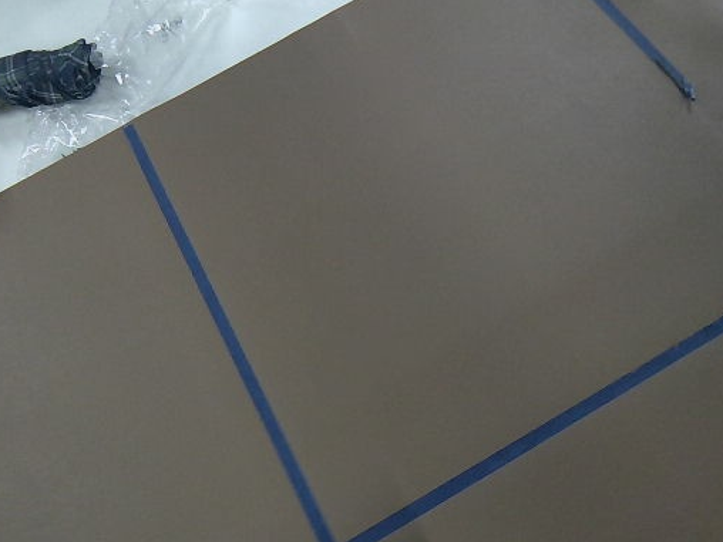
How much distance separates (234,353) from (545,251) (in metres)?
0.242

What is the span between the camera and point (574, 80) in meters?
0.536

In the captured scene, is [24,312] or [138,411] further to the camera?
[24,312]

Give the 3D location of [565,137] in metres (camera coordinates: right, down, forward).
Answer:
(0.159, -0.104, 0.518)

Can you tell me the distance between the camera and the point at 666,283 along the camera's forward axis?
46.4 cm

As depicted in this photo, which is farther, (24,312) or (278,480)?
(24,312)

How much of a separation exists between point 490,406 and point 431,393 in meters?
0.041

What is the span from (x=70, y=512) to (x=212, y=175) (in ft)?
0.908

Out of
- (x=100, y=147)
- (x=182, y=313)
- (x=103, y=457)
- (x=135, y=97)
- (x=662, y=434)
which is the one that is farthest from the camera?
(x=135, y=97)

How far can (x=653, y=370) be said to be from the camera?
1.453 feet

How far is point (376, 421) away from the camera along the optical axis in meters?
0.456

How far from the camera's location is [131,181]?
559 mm

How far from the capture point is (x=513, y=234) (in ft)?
1.621

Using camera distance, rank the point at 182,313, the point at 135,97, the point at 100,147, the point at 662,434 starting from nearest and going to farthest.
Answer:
the point at 662,434, the point at 182,313, the point at 100,147, the point at 135,97

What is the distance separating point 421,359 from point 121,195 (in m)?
0.286

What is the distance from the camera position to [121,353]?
50.2 cm

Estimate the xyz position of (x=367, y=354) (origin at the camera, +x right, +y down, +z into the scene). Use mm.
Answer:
(5, 61, 475)

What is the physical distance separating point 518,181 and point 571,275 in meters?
0.085

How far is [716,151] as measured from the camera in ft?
1.629

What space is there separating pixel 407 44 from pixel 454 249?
0.640 ft

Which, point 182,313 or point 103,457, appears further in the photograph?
point 182,313

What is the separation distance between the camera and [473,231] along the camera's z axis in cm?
50.0

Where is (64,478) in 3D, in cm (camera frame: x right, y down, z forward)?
(-21.3, 14.9, 47.1)
